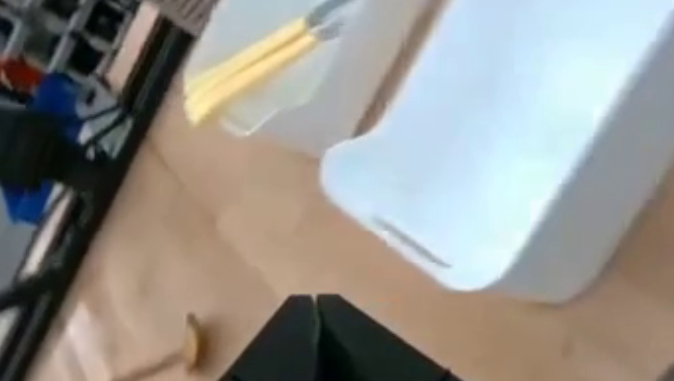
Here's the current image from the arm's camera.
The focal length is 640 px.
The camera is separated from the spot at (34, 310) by 75.2 cm.
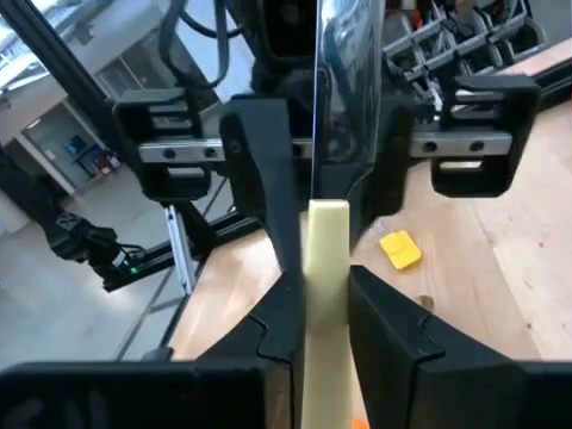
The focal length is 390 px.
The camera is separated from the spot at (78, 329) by 299.2 cm.
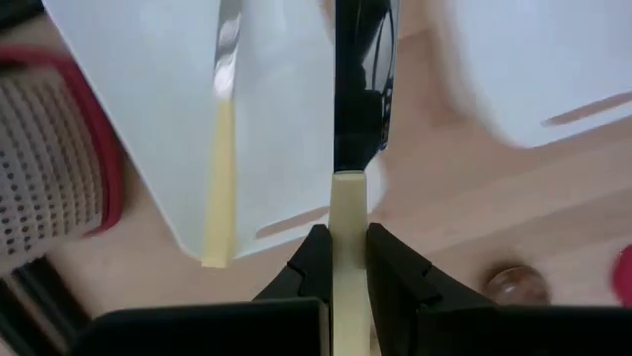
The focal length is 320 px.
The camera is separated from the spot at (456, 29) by 22.9 cm.
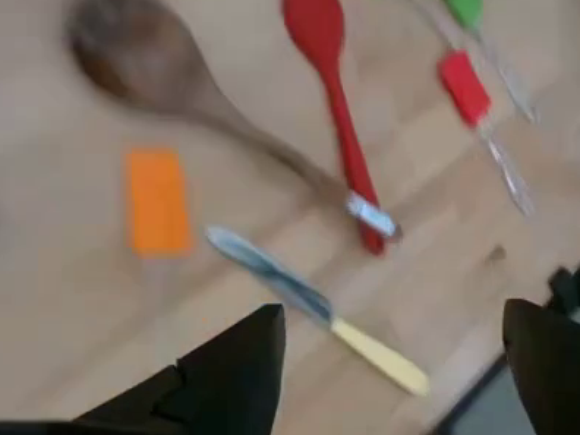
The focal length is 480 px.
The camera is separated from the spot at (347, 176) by 32.8 cm.
